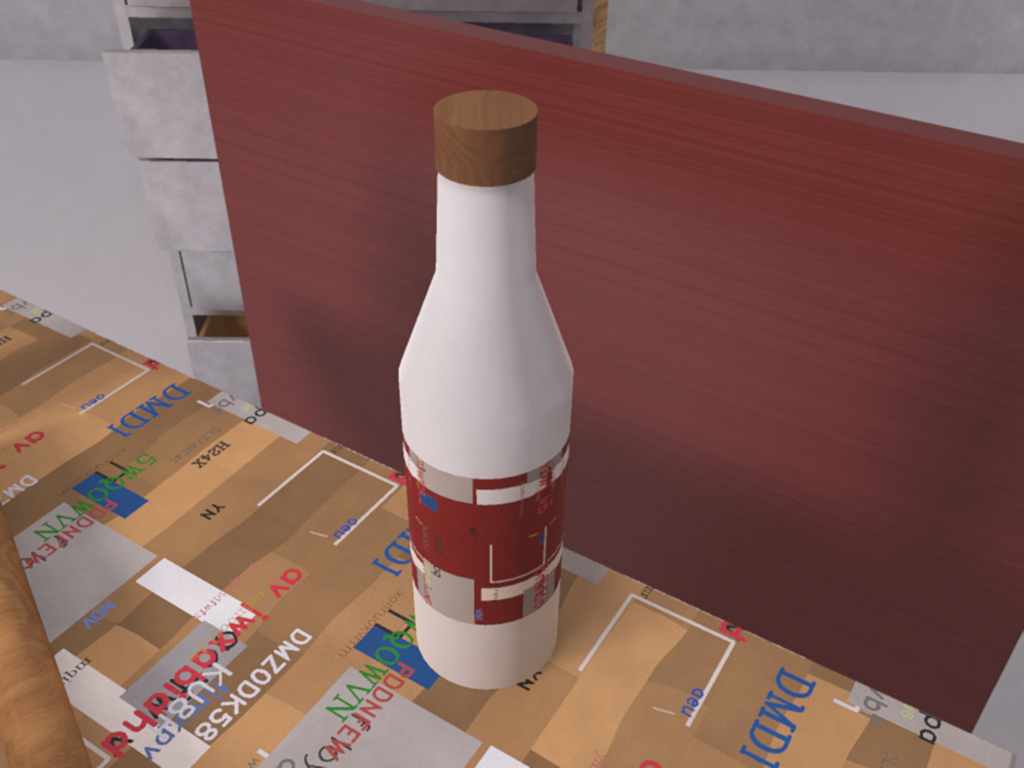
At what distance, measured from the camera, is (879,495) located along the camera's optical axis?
0.61 metres

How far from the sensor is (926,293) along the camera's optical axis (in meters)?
0.53

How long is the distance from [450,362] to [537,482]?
0.184 feet

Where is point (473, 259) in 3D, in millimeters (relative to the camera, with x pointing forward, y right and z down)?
(297, -12, -37)

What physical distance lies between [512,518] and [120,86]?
112.4 cm

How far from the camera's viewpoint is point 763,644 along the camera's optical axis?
16.51 inches

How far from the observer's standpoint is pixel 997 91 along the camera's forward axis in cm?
292.5

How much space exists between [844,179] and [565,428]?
10.60 inches

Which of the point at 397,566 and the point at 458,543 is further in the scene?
the point at 397,566

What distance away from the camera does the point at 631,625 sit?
0.43 m

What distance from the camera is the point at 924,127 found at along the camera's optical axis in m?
0.50

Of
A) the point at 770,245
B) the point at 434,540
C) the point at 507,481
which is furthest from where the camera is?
the point at 770,245

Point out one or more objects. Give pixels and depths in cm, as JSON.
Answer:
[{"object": "bottle", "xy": [486, 409], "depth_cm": 31.5}]

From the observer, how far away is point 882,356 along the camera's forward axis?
1.845 feet

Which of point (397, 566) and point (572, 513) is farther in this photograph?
point (572, 513)

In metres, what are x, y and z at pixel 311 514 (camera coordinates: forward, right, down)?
(0.477, -0.097, 0.063)

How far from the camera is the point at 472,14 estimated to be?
52.50 inches

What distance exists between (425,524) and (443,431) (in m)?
0.05
